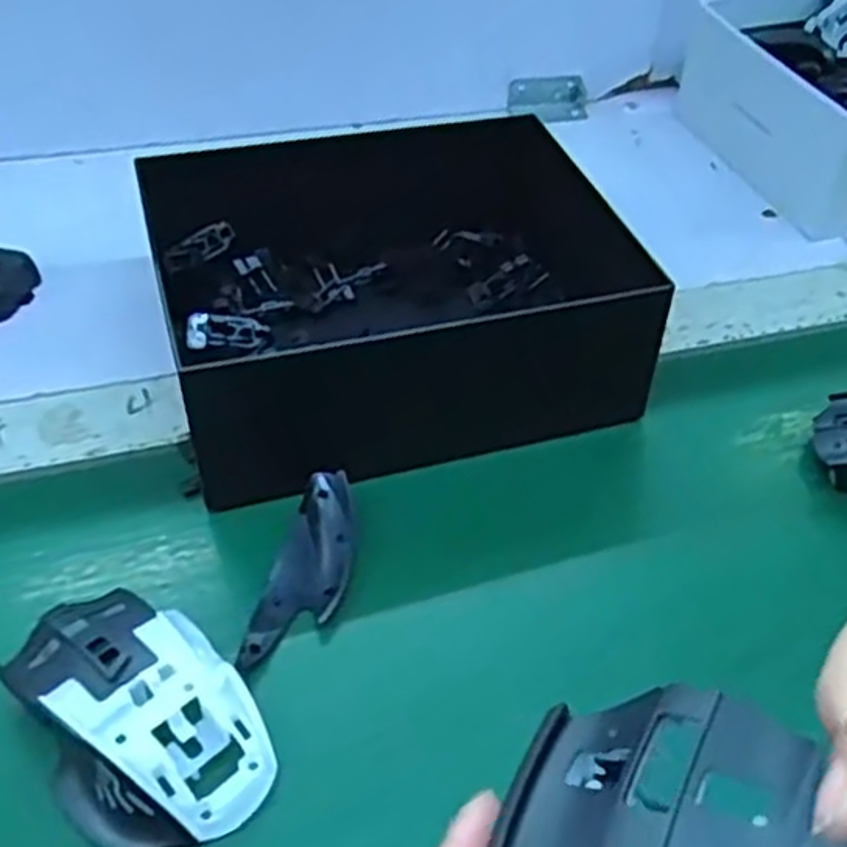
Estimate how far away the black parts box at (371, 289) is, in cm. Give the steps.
Edge pixels: (178, 380), (673, 282)
Real size ~ 27.2 cm
Size in pixels = sqrt((673 - 178)**2 + (380 - 282)**2) = 505 px
Focal length ~ 960 px
Distance from the camera = focal length * real size / size in pixels = 960 * 27.2 / 505 = 51.7 cm
